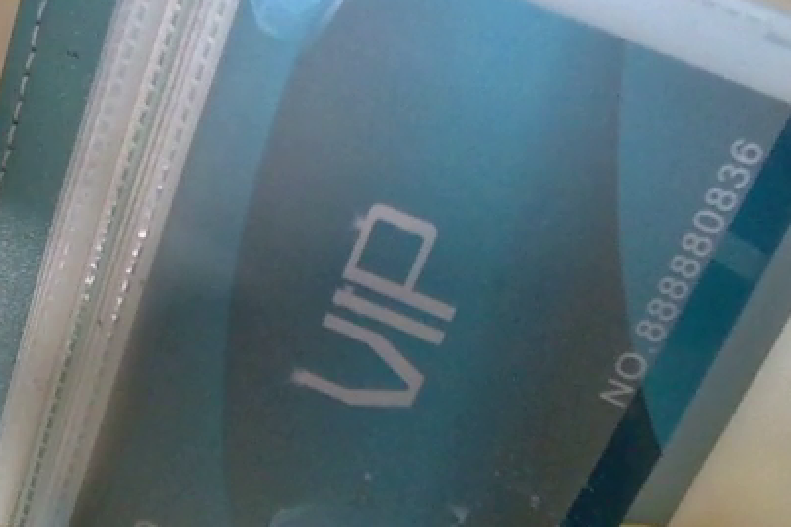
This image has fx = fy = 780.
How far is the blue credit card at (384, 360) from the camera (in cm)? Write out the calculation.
Real size ≈ 5.5 cm
Opposite edges: (149, 268), (652, 465)
Apparent size = √((652 - 149)² + (465 - 268)²) = 540 px
Depth = focal length · real size / apparent size = 780 · 5.5 / 540 = 7.9 cm
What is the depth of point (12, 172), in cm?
8.7
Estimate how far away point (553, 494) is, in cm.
7.9
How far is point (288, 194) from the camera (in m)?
0.07
